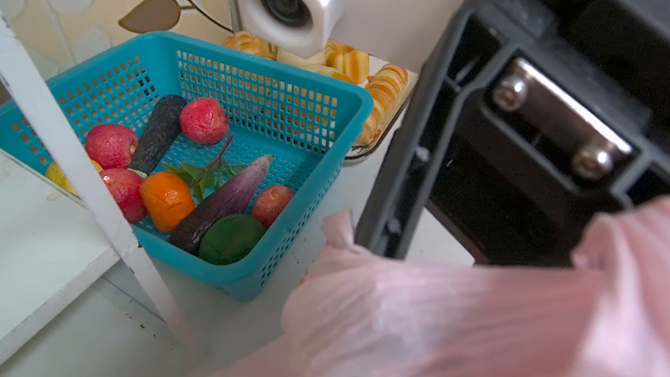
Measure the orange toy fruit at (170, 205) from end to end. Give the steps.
Real span ≈ 5.3 cm
Edges: (155, 174), (179, 222)
Apparent span = √((179 − 155)² + (222 − 174)²) = 54 px
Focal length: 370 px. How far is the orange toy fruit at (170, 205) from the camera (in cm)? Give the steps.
Distance = focal length × real span ÷ apparent span = 370 × 5.3 ÷ 54 = 36.3 cm
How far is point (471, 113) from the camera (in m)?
0.083
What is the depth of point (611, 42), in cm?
7.7
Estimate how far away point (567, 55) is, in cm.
7.9
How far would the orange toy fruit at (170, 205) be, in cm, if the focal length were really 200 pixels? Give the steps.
Distance = focal length × real span ÷ apparent span = 200 × 5.3 ÷ 54 = 19.6 cm
